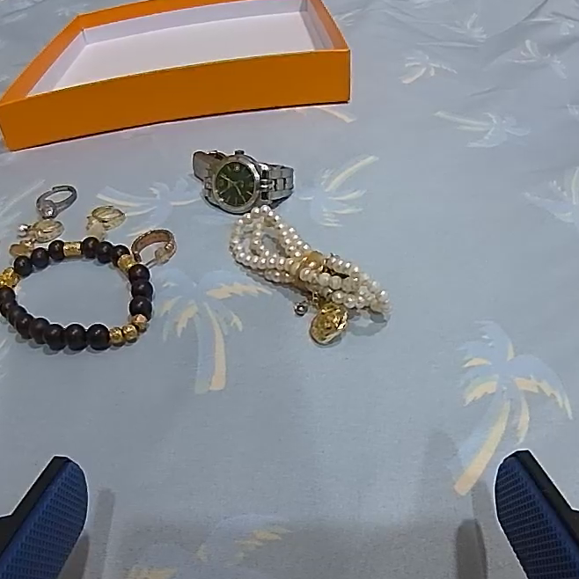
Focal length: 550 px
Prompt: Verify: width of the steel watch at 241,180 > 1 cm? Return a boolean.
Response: true

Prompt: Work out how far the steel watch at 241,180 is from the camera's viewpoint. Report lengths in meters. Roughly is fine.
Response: Its depth is about 0.21 m.

